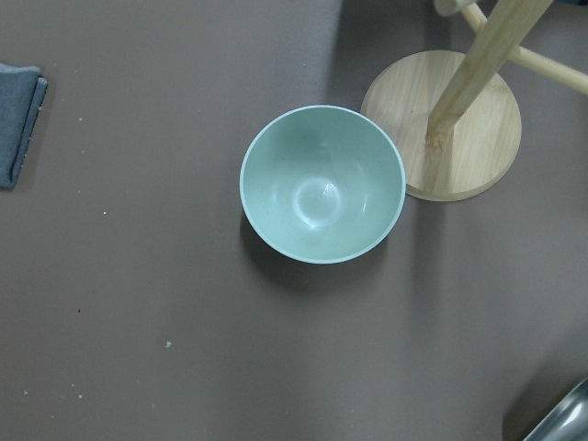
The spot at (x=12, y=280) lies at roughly 394mm from the camera.
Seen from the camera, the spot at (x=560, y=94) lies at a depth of 409mm.
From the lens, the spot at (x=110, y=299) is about 387mm away.
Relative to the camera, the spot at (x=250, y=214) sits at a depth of 340mm.
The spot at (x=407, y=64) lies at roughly 410mm from the camera.
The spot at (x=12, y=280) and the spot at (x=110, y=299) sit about 97mm from each other.
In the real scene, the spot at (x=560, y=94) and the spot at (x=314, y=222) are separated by 270mm, point to point.
